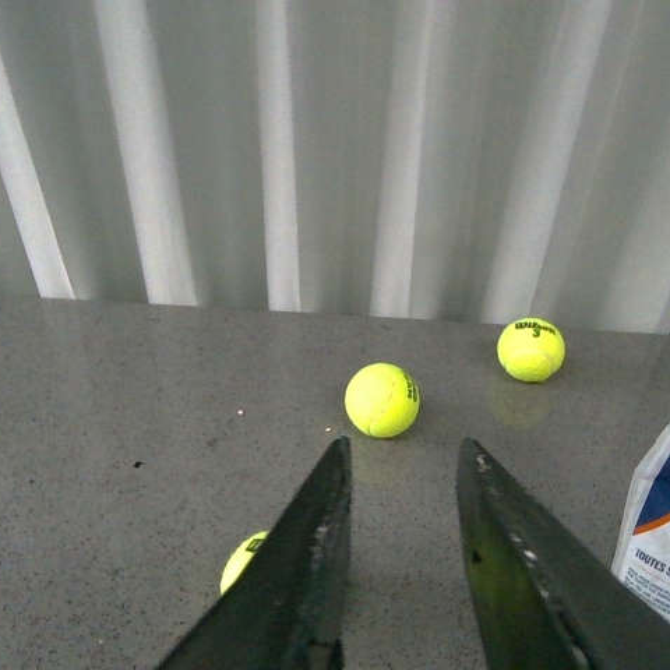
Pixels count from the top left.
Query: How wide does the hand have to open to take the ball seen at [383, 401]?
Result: 6.5 centimeters
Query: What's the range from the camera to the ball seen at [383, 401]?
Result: 47.6 centimeters
